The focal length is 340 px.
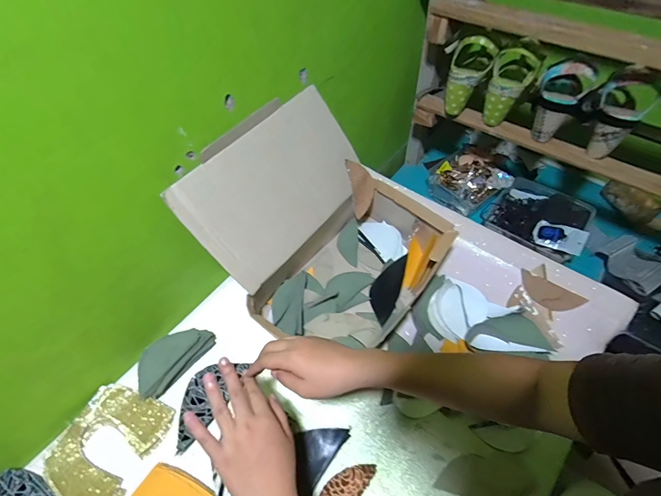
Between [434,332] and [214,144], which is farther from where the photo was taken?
[434,332]

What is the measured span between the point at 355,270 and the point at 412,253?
115 millimetres

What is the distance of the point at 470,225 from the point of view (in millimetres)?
680

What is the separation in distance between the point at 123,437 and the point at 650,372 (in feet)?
2.11

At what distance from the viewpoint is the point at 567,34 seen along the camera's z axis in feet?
1.73

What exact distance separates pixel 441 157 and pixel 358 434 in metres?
0.77

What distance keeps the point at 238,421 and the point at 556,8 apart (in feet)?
2.90

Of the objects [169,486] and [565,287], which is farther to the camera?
[565,287]

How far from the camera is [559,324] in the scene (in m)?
0.57

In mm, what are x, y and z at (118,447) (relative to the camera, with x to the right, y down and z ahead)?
(-317, 297, 502)

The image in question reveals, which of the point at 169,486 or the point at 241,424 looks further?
the point at 169,486

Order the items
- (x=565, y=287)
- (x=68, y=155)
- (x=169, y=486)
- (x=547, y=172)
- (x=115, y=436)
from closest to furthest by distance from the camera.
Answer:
(x=68, y=155), (x=169, y=486), (x=115, y=436), (x=565, y=287), (x=547, y=172)

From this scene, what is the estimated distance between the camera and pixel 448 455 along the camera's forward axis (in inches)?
18.93

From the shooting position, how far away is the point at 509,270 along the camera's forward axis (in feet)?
2.06

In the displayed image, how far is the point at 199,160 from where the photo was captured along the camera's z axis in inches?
18.49

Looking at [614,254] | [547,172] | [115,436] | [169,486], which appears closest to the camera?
[169,486]

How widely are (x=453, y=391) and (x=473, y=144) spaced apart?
0.87 meters

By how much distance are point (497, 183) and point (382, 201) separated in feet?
1.17

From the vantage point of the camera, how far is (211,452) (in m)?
0.34

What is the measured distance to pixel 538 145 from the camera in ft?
2.17

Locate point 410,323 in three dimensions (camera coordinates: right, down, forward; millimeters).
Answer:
(140, 131, 586)

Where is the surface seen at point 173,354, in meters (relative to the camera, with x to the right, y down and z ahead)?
(-0.256, 0.175, 0.552)

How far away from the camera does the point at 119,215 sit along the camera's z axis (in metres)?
0.42
